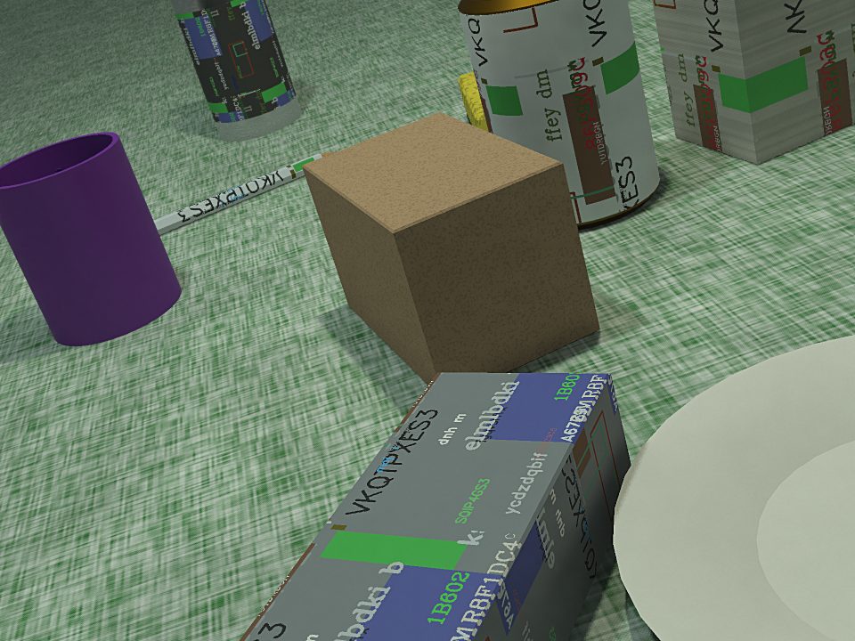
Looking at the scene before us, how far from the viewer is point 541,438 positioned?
0.957 ft

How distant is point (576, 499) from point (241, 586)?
11.4cm

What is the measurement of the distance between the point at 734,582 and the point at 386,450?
0.099 meters

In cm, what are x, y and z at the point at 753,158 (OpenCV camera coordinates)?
(15.4, -7.6, 51.7)

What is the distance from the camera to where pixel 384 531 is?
0.274 meters

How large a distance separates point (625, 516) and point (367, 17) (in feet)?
2.944

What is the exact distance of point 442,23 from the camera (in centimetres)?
98.5

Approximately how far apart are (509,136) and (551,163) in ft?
0.357

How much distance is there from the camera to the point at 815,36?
19.82 inches

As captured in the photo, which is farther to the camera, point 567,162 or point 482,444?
point 567,162

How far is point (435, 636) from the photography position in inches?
9.30

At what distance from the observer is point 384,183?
16.39 inches

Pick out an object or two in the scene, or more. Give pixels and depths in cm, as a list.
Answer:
- pencil (233, 196): 67.2 cm
- box (455, 246): 38.1 cm

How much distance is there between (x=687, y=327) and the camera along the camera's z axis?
40.3 cm

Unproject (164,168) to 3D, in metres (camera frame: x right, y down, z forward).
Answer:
(-0.192, -0.111, 0.797)

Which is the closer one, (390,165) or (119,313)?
(390,165)

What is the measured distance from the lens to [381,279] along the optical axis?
0.414m

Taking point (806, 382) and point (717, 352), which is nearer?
point (806, 382)
